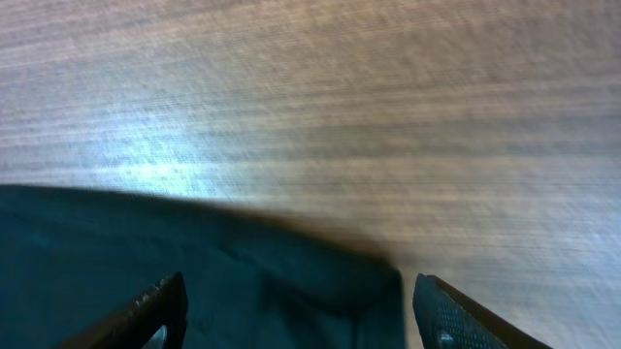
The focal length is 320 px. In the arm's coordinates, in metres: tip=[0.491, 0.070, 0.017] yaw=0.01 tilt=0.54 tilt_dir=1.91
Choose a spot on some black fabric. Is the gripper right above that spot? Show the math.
Black fabric: pixel (285, 292)
Going straight down, the gripper lands at: (319, 271)
Error right in the image ≈ -0.013 m
Error up in the image ≈ -0.009 m
Image right, in the arm's axes = (cos(yaw), sin(yaw)) = (cos(0.01), sin(0.01)) = (1.000, 0.010)
Image up, in the arm's axes = (-sin(yaw), cos(yaw)) = (-0.010, 1.000)
Move = error right × image right + error up × image up = -0.013 × (1.000, 0.010) + (-0.009) × (-0.010, 1.000) = (-0.013, -0.009) m
Goal = tip + move = (0.491, 0.070) + (-0.013, -0.009) = (0.478, 0.061) m
Length of the move = √((-0.013)² + (-0.009)²) = 0.016 m
Lined up (within 0.02 m)? 0.016 < 0.02, so yes
